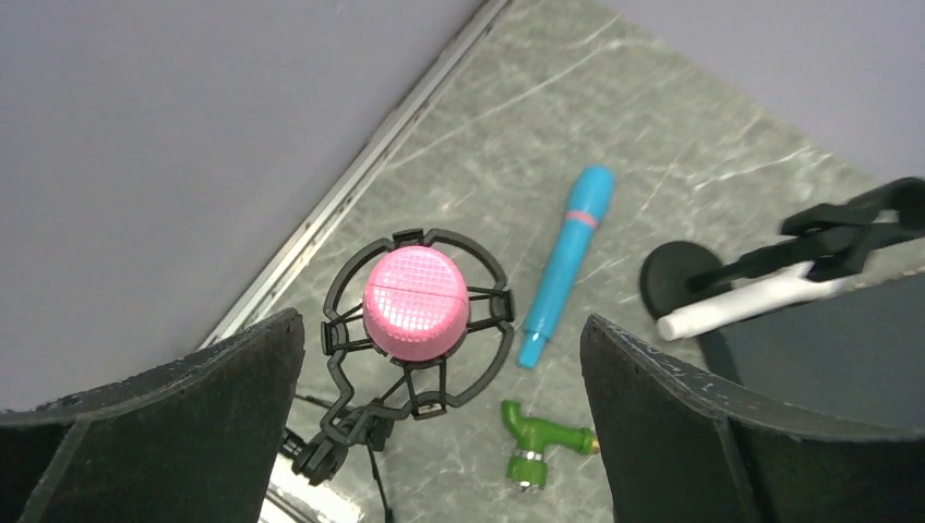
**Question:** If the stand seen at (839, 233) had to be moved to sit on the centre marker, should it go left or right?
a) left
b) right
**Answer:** a

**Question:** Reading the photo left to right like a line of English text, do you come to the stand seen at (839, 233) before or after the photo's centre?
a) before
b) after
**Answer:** b

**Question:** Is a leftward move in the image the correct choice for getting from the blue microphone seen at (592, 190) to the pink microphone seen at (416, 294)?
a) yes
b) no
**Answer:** a

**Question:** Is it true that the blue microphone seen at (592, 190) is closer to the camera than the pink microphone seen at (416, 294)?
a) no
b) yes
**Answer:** a

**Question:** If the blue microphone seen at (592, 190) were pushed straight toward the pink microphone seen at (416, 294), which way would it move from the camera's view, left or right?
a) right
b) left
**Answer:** b

